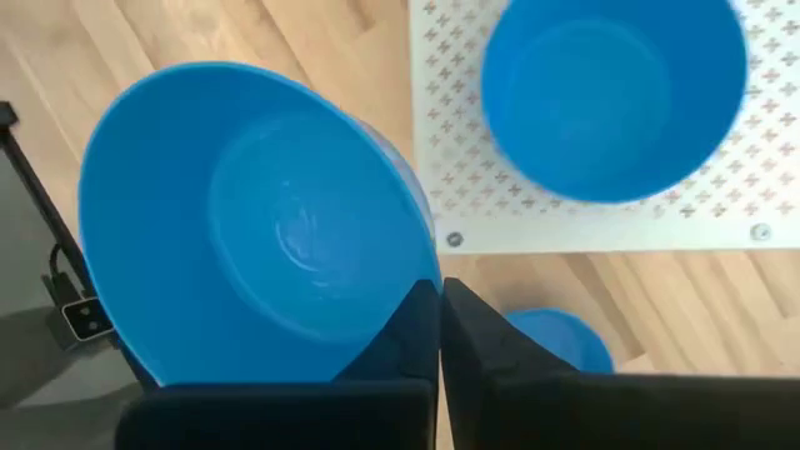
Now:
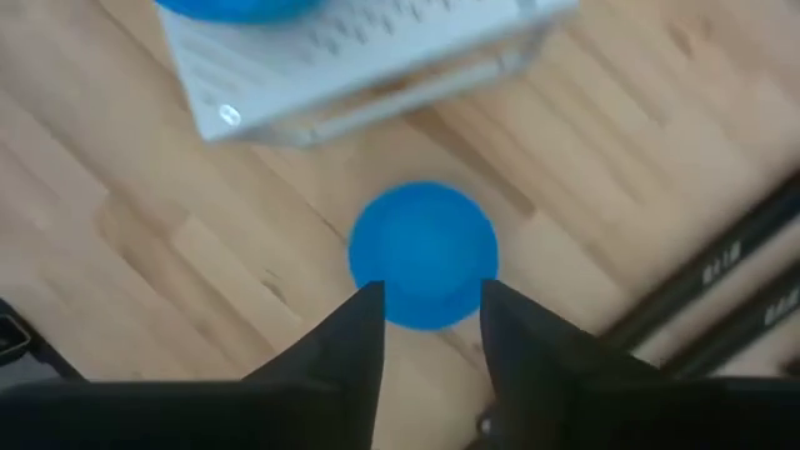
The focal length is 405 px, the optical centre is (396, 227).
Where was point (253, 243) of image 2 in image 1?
hidden
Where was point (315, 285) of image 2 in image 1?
hidden
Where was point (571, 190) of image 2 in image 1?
[681, 345]
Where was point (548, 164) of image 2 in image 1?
[667, 315]
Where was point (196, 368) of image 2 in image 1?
hidden
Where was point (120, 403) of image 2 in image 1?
on the gripper
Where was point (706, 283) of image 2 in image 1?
out of view
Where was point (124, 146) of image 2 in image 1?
hidden
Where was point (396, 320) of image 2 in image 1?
hidden
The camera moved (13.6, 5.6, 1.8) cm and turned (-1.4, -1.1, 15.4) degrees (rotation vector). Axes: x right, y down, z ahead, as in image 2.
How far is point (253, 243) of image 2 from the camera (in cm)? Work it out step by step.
Same point in image 1: hidden, so can't triangulate
Depth ≈ 39.4 cm
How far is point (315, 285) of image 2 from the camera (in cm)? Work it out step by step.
Same point in image 1: hidden, so can't triangulate
Depth ≈ 39.0 cm
